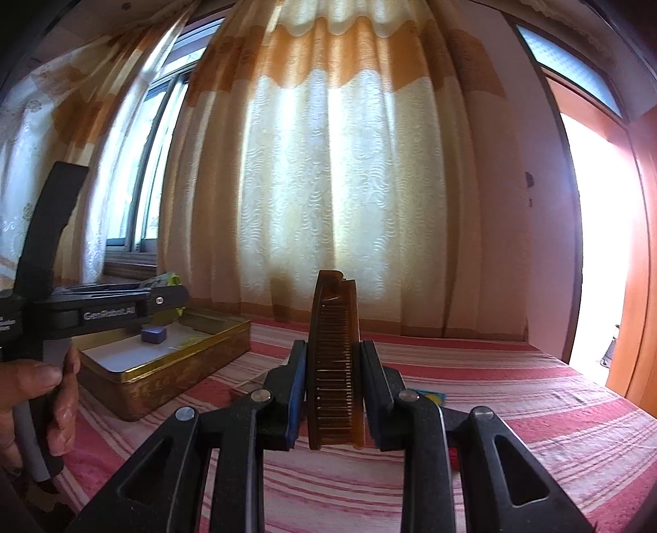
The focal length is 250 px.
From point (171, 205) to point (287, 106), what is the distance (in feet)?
1.51

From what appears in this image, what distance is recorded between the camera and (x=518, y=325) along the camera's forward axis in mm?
520

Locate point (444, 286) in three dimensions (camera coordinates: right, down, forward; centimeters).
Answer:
(26.0, 0.9, 54.3)

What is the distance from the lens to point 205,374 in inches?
11.03

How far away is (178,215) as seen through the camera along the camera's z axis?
62.3cm

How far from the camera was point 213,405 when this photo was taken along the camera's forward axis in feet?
0.73

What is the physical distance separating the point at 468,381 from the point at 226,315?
0.43m

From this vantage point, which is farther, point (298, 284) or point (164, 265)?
point (164, 265)

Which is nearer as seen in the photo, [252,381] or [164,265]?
[252,381]

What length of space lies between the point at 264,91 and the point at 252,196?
33.3 centimetres

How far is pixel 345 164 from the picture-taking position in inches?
22.71

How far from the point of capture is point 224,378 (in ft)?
0.96

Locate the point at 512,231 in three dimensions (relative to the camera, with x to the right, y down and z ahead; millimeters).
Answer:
(443, -126, 494)

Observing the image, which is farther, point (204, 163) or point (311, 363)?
point (204, 163)

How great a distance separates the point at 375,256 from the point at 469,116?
1.499ft

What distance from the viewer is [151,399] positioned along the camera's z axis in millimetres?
182

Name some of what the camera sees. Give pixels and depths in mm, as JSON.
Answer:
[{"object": "brown comb", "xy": [335, 361], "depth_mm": 108}, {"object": "curtain", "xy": [349, 185], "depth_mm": 572}]

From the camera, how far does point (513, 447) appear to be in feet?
0.15
